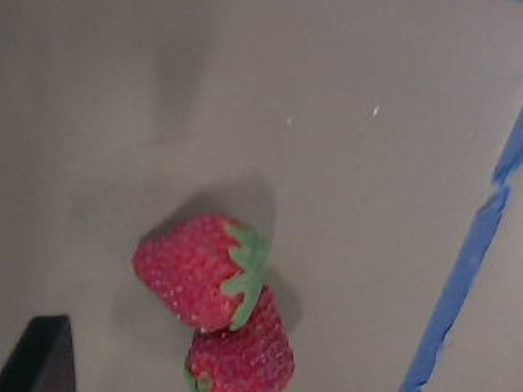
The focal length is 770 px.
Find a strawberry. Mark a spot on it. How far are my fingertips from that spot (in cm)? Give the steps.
Where the fingertips would meet: pixel (301, 333), depth ≈ 15.9 cm
Strawberry: pixel (202, 264), depth ≈ 19.9 cm
Ahead = object depth - fingertip depth = 19.9 - 15.9 = 4.0 cm
Right of the fingertips ≈ -2.3 cm
Down from the fingertips ≈ -0.8 cm
Distance = √(ahead² + right² + down²) = √(4.0² + (-2.3)² + (-0.8)²) = 4.7 cm
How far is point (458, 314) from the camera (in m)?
0.26
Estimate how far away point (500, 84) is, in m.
0.22
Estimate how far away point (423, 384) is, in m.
0.28
